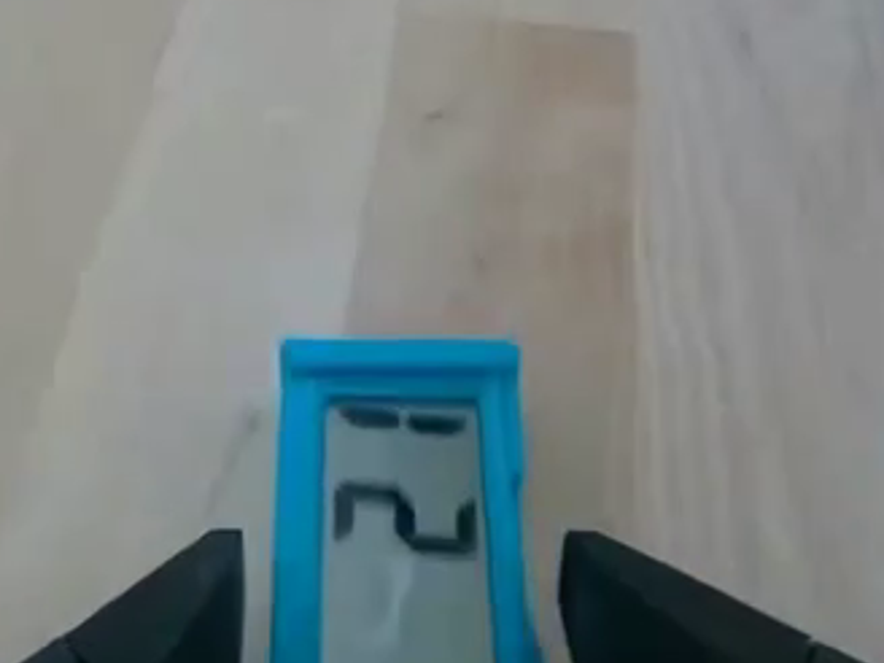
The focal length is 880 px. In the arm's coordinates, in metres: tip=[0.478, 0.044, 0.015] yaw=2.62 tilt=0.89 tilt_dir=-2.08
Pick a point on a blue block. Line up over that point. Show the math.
Blue block: at (413, 575)
Going straight down, the gripper lands at: (400, 561)
Error right in the image ≈ 0.002 m
Error up in the image ≈ -0.001 m
Image right, in the arm's axes = (cos(yaw), sin(yaw)) = (cos(2.62), sin(2.62)) = (-0.867, 0.498)
Image up, in the arm's axes = (-sin(yaw), cos(yaw)) = (-0.498, -0.867)
Move = error right × image right + error up × image up = 0.002 × (-0.867, 0.498) + (-0.001) × (-0.498, -0.867) = (-0.001, 0.002) m
Target = tip + move = (0.478, 0.044) + (-0.001, 0.002) = (0.477, 0.046) m
Distance to move = √((-0.001)² + 0.002²) = 0.002 m
Lined up before moving (within 0.02 m)? 0.002 < 0.02, so yes
